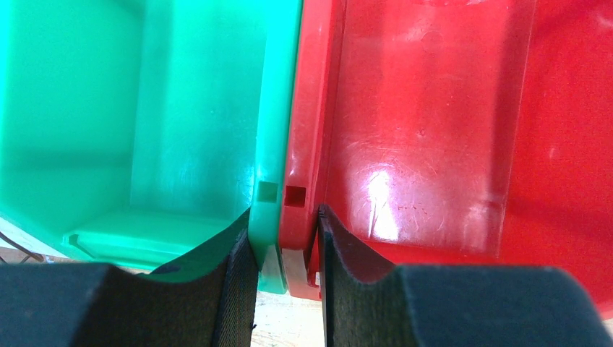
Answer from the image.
### Give me the depth of the green bin located at (195, 109).
189 millimeters

### How far away does pixel (560, 200) sit from the point where this was shot?
142 millimeters

### So which is further, pixel (176, 79) or pixel (572, 36)?
pixel (176, 79)

### From the camera's point of view, which is nearer: pixel (69, 185) or pixel (22, 269)?
pixel (22, 269)

### distance from pixel (22, 269) to pixel (560, 200)?
185 millimeters

